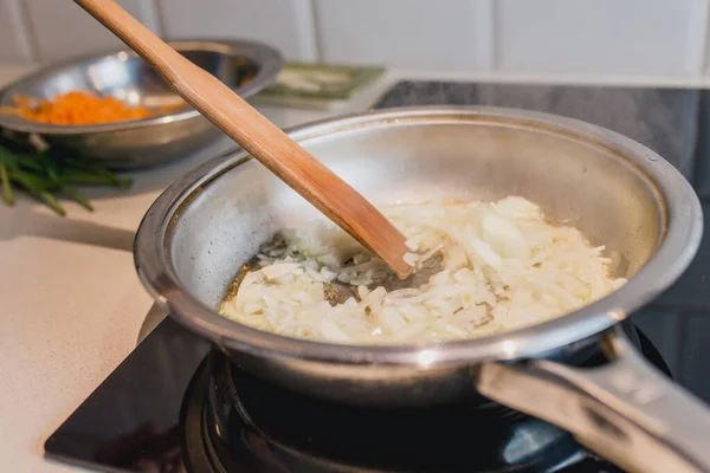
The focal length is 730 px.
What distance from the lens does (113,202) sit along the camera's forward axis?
85cm

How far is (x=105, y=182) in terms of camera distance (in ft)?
2.89

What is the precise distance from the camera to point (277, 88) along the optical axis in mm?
1054

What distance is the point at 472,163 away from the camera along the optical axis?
2.36 ft

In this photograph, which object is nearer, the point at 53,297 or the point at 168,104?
the point at 53,297

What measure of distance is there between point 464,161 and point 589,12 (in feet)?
1.25

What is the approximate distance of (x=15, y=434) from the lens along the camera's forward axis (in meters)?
0.52

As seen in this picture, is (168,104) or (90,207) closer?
(90,207)

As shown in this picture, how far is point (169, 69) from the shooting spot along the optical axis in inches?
23.6

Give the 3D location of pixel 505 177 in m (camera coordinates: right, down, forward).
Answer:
(0.15, -0.06, 0.71)

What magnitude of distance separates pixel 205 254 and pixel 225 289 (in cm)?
4

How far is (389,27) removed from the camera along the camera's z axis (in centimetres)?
106

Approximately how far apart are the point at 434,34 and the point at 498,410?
2.31ft

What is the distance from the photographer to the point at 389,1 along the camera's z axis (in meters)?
1.03

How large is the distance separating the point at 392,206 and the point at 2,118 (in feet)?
1.61

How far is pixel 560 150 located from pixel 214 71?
0.58m

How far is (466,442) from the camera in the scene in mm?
452

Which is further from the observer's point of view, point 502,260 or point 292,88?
point 292,88

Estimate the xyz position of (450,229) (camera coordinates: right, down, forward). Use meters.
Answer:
(0.09, -0.01, 0.67)

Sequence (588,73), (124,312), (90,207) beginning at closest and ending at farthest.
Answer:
1. (124,312)
2. (90,207)
3. (588,73)

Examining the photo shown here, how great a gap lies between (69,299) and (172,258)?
229mm

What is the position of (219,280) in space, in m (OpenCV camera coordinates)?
(-0.12, 0.04, 0.63)

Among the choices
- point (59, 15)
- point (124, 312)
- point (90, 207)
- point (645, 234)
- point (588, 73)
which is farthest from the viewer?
point (59, 15)
